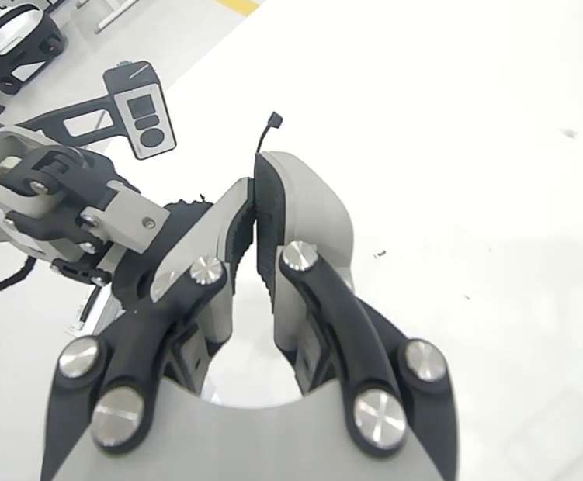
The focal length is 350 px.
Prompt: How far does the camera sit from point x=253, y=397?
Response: The camera is 35.8 centimetres from point x=253, y=397.

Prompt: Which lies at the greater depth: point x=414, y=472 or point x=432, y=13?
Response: Point x=432, y=13 is the farther one.

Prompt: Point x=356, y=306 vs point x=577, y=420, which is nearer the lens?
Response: Point x=356, y=306, I think.

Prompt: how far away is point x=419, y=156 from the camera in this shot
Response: Maybe 38.2 centimetres.

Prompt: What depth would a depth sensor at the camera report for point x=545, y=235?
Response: Somewhere near 32.3 centimetres.

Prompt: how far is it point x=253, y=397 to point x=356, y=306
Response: Approximately 30.8 centimetres.

